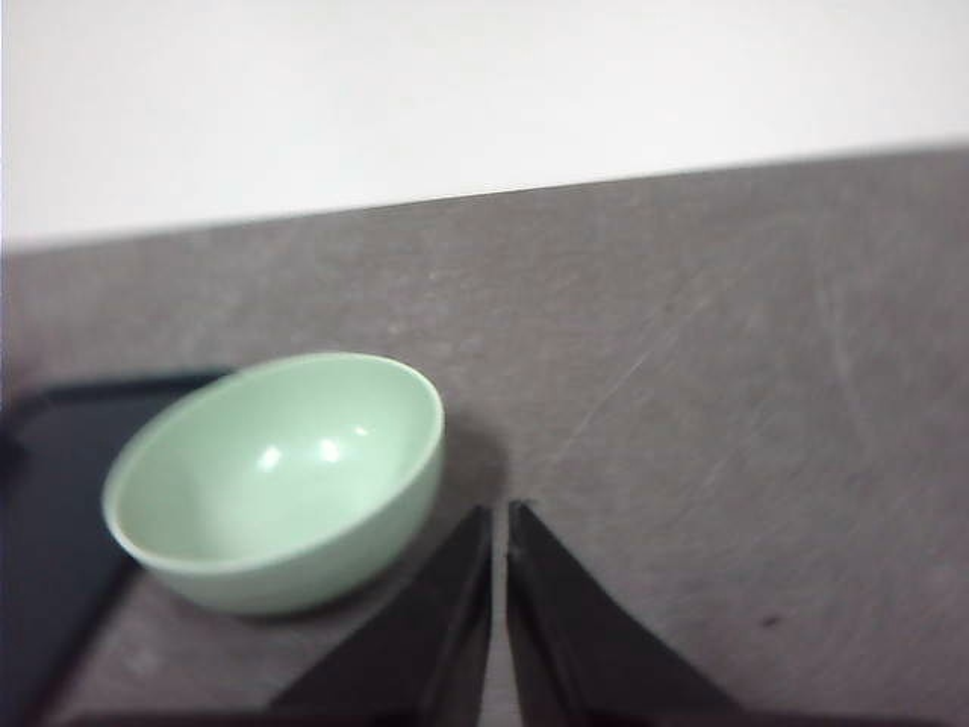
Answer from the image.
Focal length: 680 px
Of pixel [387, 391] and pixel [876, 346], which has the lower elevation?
Pixel [876, 346]
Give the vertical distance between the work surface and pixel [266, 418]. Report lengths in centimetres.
2.5 centimetres
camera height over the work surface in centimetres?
21.8 centimetres
